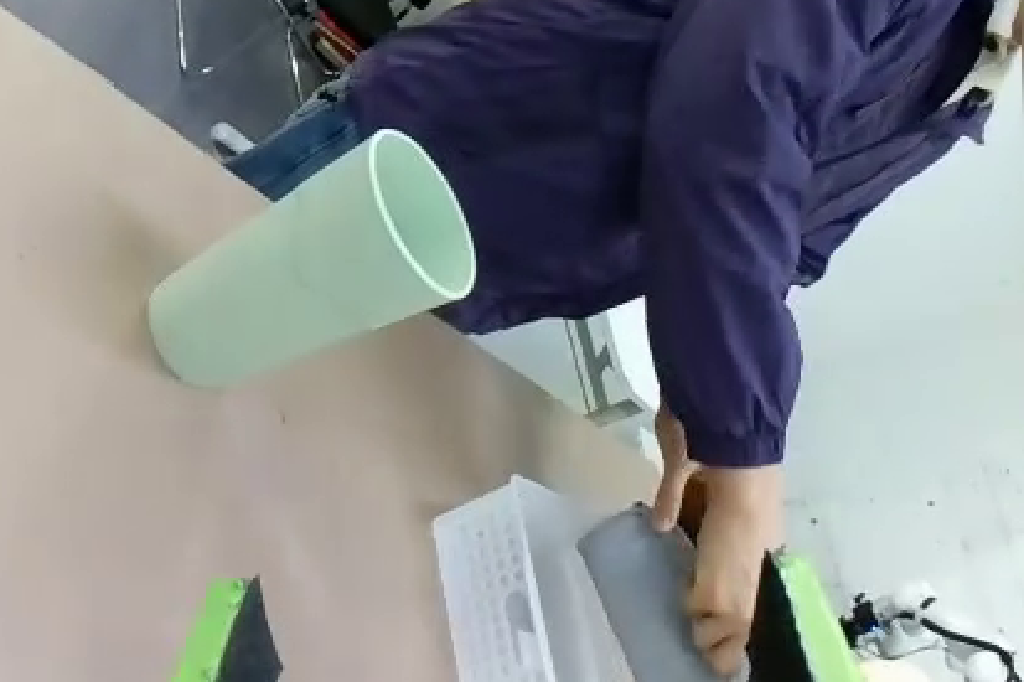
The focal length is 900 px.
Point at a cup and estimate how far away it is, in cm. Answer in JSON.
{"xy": [308, 298], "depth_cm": 41.6}
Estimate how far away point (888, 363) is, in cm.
357.3
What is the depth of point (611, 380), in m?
1.655
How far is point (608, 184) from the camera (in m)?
0.770
